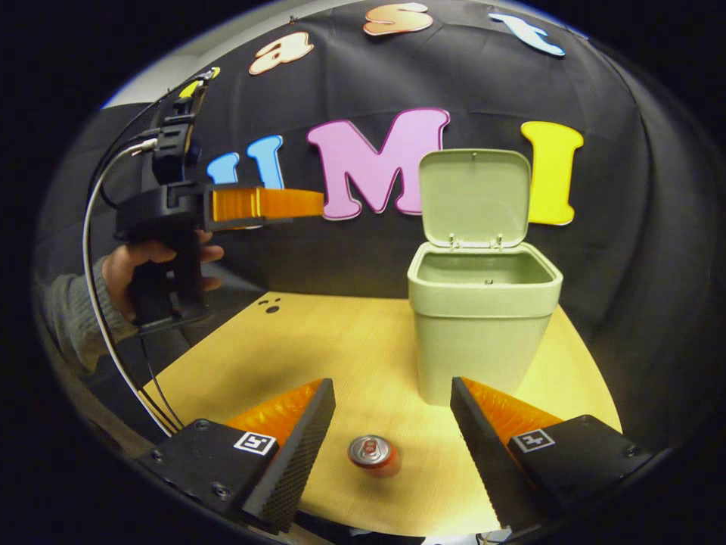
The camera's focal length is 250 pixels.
The estimated depth of the red pop can at (373, 454) from the camera is 8.1 inches.
The wooden table at (330, 341) is farther from the camera than the pale green bin at (485, 325) by 14.0 inches.
The surface at (519, 243) is at a depth of 14.6 inches.
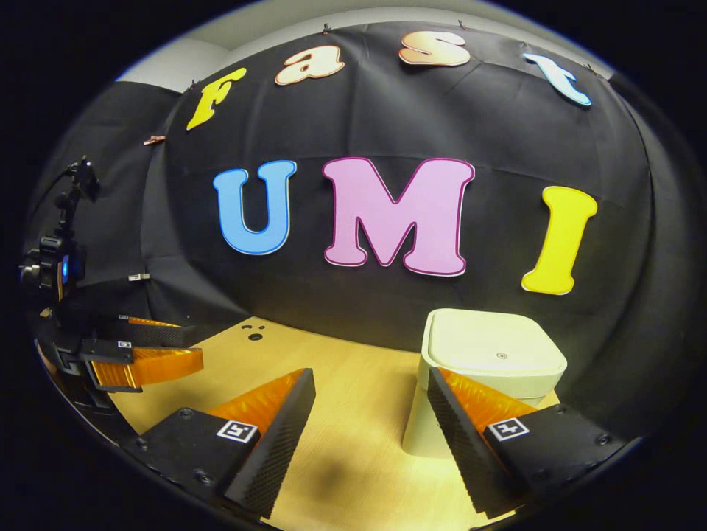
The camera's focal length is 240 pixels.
The estimated depth of the pale green plastic garbage bin at (487, 369) from the camera is 8.2 inches.
The surface at (406, 355) is farther from the camera than the surface at (301, 108) by 6.6 inches.
The surface at (350, 288) is at a depth of 25.0 inches.
